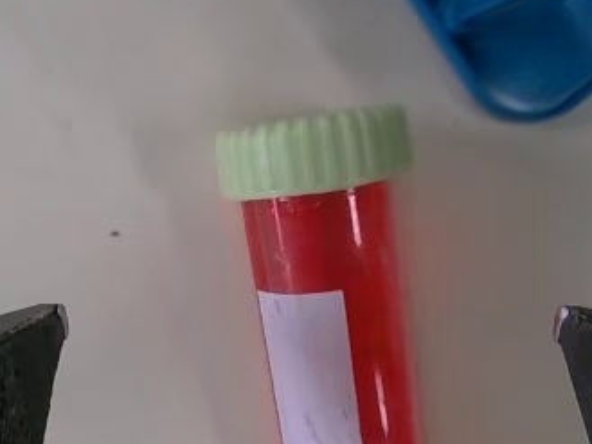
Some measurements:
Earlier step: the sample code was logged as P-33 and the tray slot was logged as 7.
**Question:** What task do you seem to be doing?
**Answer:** You seem to be lining up your gripper to pick up the red, capped tube.

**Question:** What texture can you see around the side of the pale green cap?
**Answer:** Raised ridges

**Question:** For this image, determine the depth of the spot at (304,58). (in mm) Don't use digits.
**Answer:** One hundred fifty-eight millimetres

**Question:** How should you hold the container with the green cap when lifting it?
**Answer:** Grip it gently but firmly around its body so it doesn't slip or get crushed.

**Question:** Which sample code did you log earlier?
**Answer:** P-33

**Question:** Quick check: how far is the spot at (304,58) from the red tube at (335,419) in mm? Don't use digits.
**Answer:** Seventy-seven millimetres

**Question:** how much further is the red tube at (335,419) than the spot at (583,380) from the cam
(in mm) Don't use digits.
**Answer:** Forty-six millimetres

